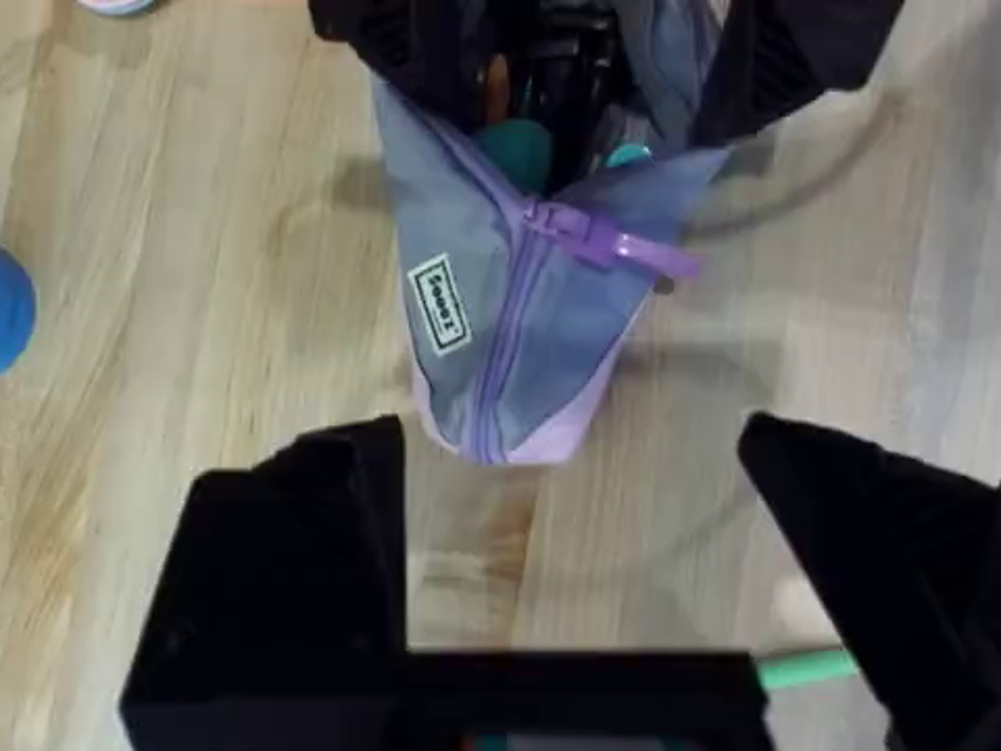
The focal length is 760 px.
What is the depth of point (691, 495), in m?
0.335
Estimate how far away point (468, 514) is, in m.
0.357
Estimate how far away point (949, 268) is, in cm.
31.7
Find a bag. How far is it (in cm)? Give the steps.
Position in the image: (534, 270)
Edge pixels: (399, 258), (684, 218)
Size in pixels = √((684 − 399)² + (258 − 218)²) = 288 px
Physical size ≈ 11.3 cm
Depth = focal length × physical size / size in pixels = 760 × 11.3 / 288 = 29.8 cm
